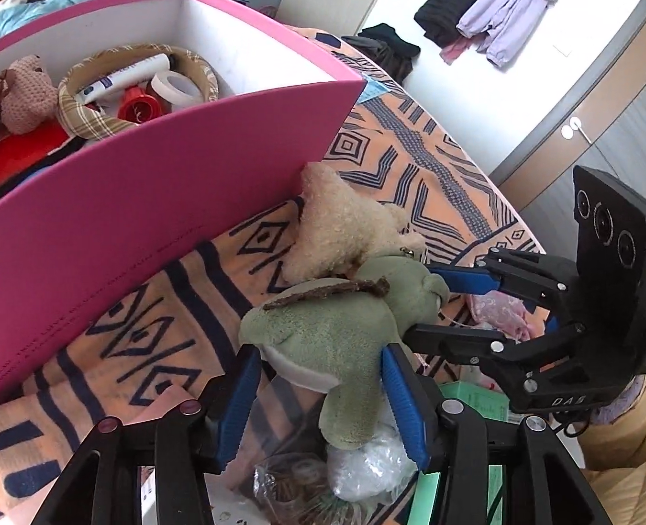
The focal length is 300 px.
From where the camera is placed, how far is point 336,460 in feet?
0.40

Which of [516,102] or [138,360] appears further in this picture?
[516,102]

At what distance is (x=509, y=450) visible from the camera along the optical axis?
0.181 ft

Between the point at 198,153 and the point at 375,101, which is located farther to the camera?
the point at 375,101

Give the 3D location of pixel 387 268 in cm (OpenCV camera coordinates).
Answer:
(3.3, 0.3, 15.0)

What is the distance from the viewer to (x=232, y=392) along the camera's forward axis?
7.9 centimetres

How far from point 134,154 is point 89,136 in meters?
0.12

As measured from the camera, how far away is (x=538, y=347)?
0.365 feet

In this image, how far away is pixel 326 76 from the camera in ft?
0.48

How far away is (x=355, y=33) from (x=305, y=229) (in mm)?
1986

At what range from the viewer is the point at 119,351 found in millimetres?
121

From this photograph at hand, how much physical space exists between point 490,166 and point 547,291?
57.07 inches

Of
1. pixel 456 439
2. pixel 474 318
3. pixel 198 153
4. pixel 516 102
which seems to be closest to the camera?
pixel 456 439

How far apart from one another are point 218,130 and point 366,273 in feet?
0.31

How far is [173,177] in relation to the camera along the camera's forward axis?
0.316 ft

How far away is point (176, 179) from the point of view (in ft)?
0.32

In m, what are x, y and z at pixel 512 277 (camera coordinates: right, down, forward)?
(0.122, 0.008, 0.162)

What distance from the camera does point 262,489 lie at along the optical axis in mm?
111

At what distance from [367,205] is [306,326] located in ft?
0.34

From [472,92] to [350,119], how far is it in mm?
1335

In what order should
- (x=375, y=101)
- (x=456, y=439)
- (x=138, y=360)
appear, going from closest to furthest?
(x=456, y=439) → (x=138, y=360) → (x=375, y=101)

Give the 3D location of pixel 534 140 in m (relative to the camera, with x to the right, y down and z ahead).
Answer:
(0.998, -0.592, 1.049)

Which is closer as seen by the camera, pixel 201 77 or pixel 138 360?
pixel 138 360
